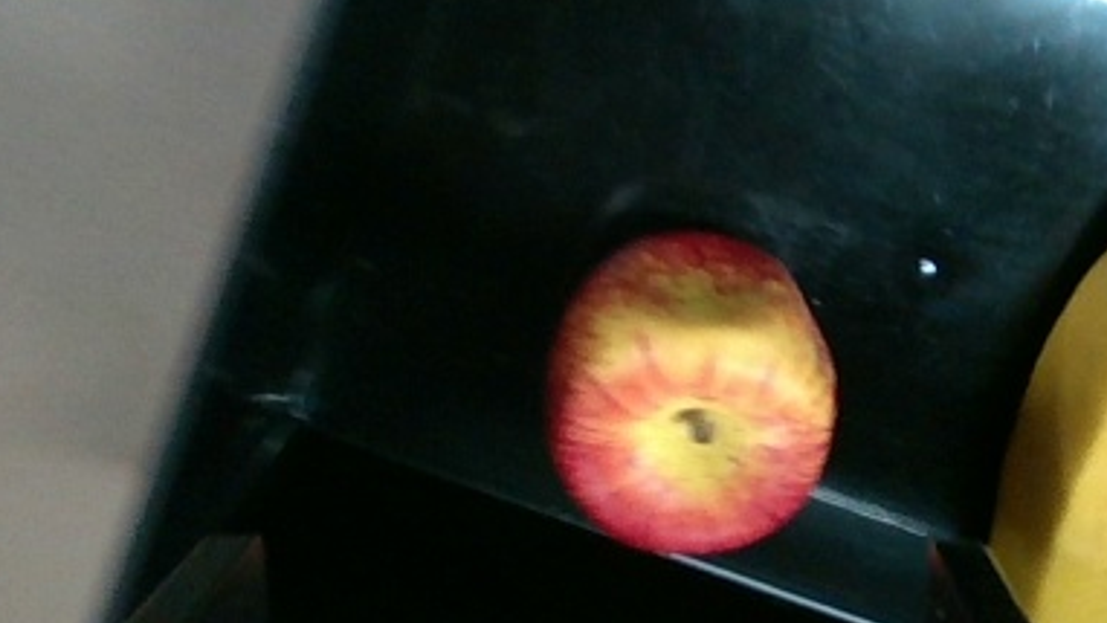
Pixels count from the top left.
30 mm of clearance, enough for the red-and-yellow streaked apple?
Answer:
no
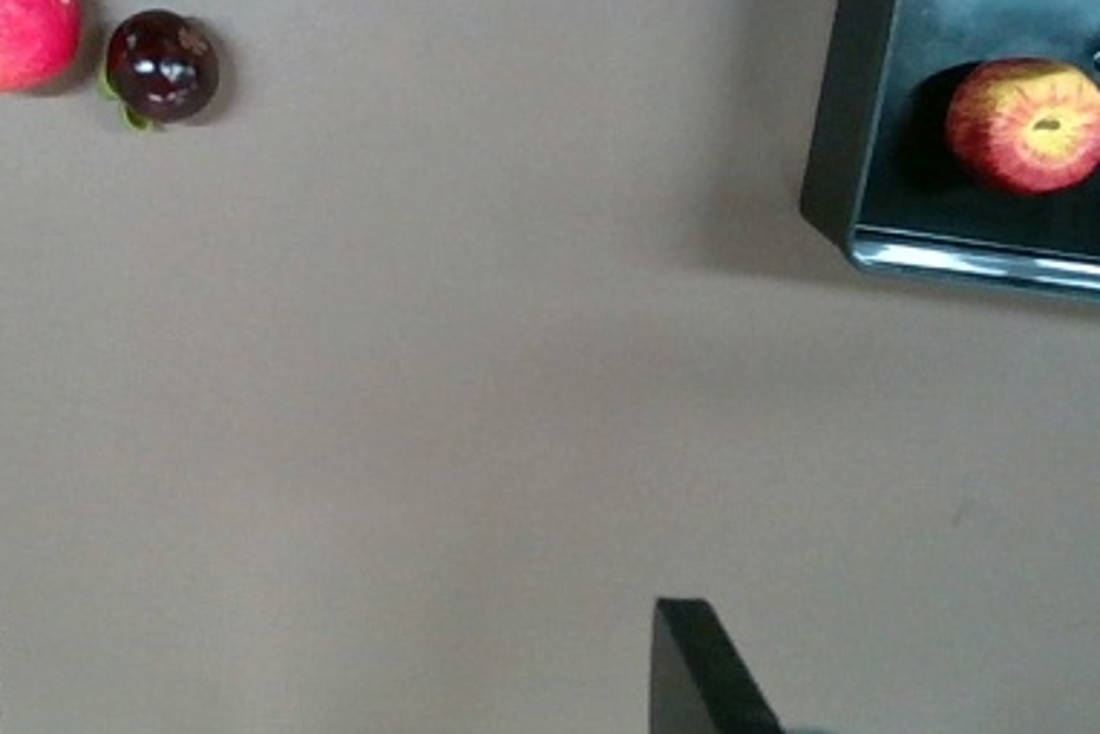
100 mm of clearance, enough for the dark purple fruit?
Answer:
yes
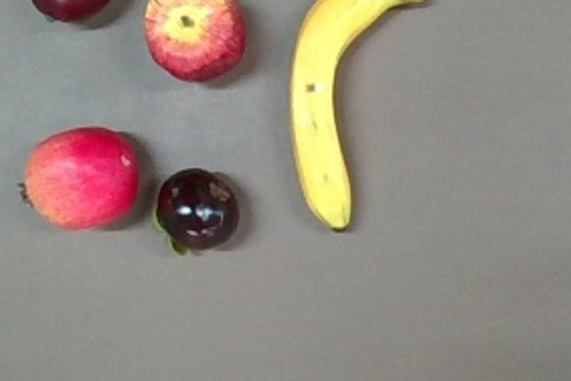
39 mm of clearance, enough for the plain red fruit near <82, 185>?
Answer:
no
